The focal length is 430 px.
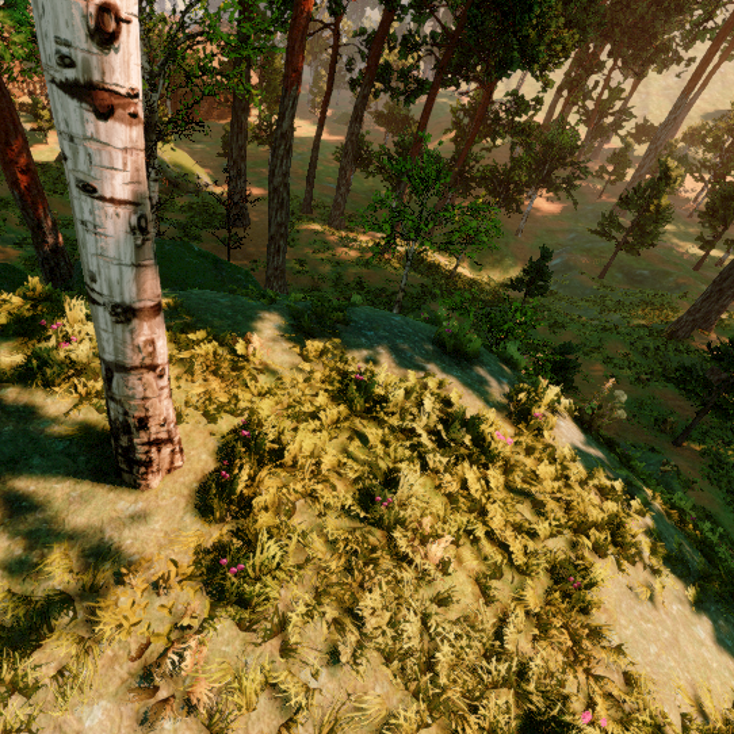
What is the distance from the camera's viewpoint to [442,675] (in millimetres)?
3007

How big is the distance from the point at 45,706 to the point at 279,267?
1974cm

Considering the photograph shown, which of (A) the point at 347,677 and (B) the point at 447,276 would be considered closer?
(A) the point at 347,677

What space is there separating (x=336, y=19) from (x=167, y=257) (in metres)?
24.8

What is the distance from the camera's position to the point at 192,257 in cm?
929

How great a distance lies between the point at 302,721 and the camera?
8.47ft

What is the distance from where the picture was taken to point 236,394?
4.35 metres

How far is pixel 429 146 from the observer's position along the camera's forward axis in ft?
203

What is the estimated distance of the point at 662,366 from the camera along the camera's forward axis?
73.4 feet

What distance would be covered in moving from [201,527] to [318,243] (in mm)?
25833

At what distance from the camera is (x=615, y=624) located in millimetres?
3859

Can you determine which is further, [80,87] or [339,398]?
[339,398]

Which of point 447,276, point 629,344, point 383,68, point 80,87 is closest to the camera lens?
point 80,87

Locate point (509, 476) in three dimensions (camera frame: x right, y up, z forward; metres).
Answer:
(1.45, -1.12, 4.52)

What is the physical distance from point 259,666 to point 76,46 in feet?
11.1

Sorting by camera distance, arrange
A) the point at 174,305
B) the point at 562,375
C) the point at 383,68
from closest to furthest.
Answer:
the point at 174,305, the point at 562,375, the point at 383,68

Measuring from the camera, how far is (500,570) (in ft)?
12.1

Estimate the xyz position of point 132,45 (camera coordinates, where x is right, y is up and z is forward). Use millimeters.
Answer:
(-1046, 1424, 1882)

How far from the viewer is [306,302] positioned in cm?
649

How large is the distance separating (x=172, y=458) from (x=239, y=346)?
169cm

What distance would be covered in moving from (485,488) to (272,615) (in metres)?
2.33

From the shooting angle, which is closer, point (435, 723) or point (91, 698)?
point (91, 698)

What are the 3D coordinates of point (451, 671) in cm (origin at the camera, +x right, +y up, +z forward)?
(57, -208, 297)
